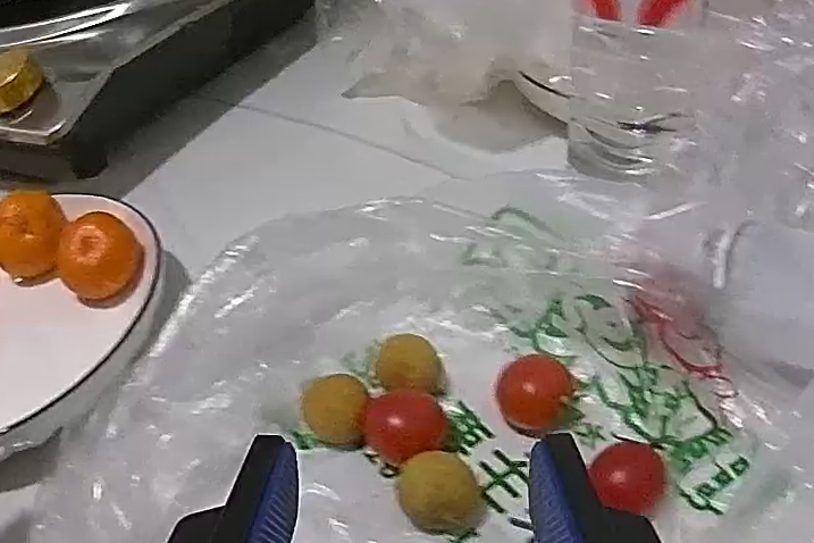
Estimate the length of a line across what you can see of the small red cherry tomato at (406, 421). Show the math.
Actual size ≈ 2.8 cm
Endpoints: (365, 439), (440, 408)
Apparent size = √((440 - 365)² + (439 - 408)²) = 81 px
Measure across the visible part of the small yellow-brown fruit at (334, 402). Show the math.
Actual size ≈ 2.5 cm
Endpoints: (334, 374), (334, 445)
Apparent size = 445 - 374 = 71 px
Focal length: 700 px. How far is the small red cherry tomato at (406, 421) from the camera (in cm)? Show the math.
Depth = focal length · actual size / apparent size = 700 · 2.8 / 81 = 24.2 cm
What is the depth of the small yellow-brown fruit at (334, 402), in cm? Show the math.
Depth = focal length · actual size / apparent size = 700 · 2.5 / 71 = 24.6 cm
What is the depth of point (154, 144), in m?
0.45
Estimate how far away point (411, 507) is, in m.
0.21
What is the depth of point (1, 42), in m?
0.43
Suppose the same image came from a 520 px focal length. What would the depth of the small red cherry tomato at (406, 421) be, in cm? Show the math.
Depth = focal length · actual size / apparent size = 520 · 2.8 / 81 = 18.0 cm
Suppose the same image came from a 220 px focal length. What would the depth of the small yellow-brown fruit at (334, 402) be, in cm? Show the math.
Depth = focal length · actual size / apparent size = 220 · 2.5 / 71 = 7.7 cm
